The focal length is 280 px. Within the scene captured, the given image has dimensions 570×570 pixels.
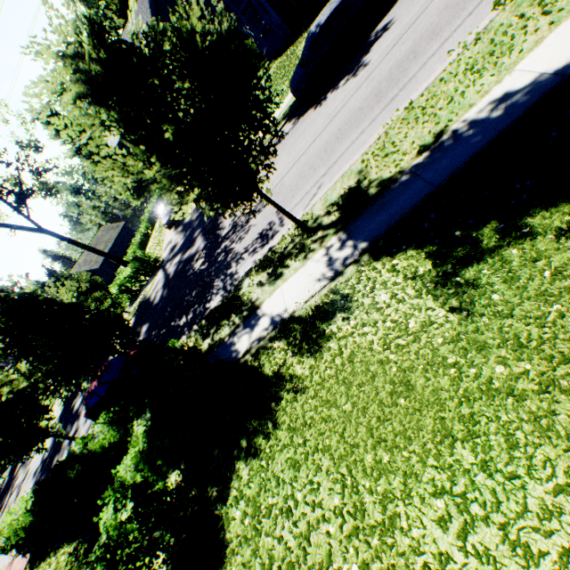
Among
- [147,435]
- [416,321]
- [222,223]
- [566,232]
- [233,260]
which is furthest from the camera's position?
[222,223]

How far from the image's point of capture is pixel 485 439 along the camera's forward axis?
9.16 ft

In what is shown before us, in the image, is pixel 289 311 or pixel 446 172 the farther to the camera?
pixel 289 311

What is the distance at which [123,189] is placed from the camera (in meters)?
59.9

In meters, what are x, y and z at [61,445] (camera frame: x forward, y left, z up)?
(20.17, 15.85, -11.38)

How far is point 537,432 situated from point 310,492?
2793mm

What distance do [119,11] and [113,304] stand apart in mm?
75962

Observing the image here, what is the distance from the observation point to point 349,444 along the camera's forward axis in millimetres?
3891

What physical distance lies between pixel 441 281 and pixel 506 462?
232 centimetres

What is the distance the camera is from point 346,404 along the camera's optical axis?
14.2ft

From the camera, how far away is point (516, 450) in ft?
8.63

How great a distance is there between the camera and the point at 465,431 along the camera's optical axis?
297 centimetres

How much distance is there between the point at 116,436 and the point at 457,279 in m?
8.82

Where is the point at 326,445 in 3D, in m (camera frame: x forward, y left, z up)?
(4.18, -0.61, -2.36)

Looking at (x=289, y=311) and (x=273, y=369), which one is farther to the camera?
(x=289, y=311)

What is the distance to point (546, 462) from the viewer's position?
244cm

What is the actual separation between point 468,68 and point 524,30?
0.94 meters

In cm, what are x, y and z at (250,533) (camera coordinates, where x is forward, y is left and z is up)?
(427, 51, -373)

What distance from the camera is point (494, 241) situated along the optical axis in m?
3.82

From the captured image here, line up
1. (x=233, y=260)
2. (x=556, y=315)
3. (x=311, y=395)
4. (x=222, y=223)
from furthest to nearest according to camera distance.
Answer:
(x=222, y=223), (x=233, y=260), (x=311, y=395), (x=556, y=315)

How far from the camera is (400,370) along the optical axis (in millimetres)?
3930

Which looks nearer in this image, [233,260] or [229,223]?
[233,260]

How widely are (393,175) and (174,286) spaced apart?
46.2 ft
